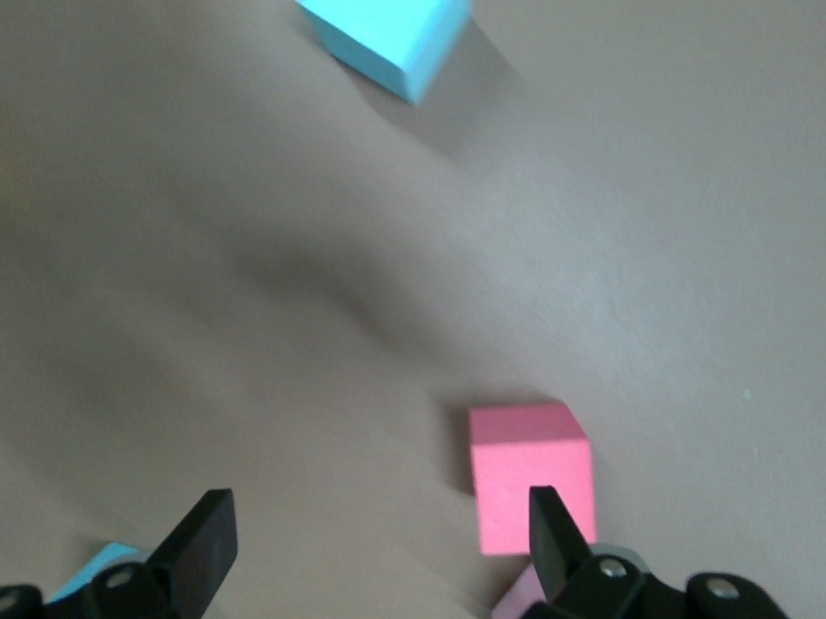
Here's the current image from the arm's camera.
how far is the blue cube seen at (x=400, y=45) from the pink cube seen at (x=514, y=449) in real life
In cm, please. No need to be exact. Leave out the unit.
20

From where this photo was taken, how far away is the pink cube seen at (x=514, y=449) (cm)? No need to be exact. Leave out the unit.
25

